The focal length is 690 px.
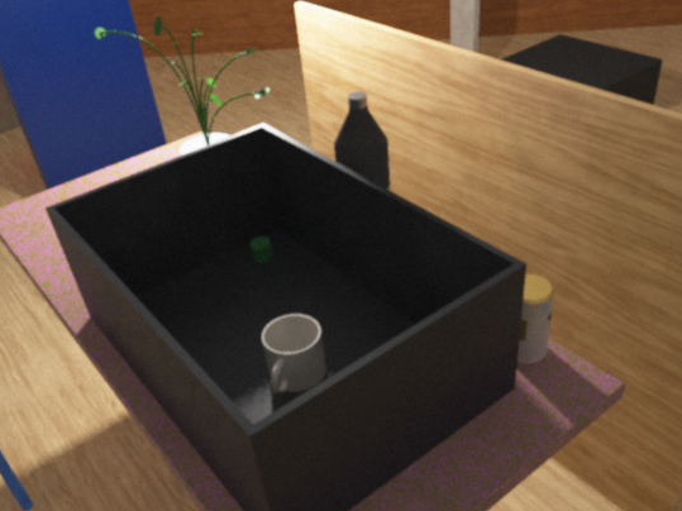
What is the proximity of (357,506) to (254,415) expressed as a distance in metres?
0.211

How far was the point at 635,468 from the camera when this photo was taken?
4.904 feet

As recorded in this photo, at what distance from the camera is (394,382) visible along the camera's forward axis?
0.769 m

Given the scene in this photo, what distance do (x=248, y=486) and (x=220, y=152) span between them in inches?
24.94

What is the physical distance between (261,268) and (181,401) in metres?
0.433

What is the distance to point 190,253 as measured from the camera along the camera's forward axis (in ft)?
4.102

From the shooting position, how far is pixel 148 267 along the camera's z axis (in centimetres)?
120.7

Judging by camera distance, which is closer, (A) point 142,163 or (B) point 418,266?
(B) point 418,266

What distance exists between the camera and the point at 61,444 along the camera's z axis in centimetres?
191.4

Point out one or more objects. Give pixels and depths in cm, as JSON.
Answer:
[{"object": "mug", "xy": [294, 364], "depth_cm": 96.3}, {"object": "cylinder", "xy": [261, 249], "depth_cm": 124.9}]

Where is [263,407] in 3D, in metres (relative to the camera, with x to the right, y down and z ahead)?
(-0.111, 0.218, 0.974)

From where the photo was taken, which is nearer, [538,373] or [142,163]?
[538,373]

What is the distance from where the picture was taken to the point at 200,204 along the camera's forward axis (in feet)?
4.003

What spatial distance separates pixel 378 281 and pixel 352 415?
40.7 cm

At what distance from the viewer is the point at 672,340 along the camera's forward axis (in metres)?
1.273

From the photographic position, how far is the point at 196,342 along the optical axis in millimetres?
1103

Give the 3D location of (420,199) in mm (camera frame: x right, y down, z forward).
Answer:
(198, -140, 1718)
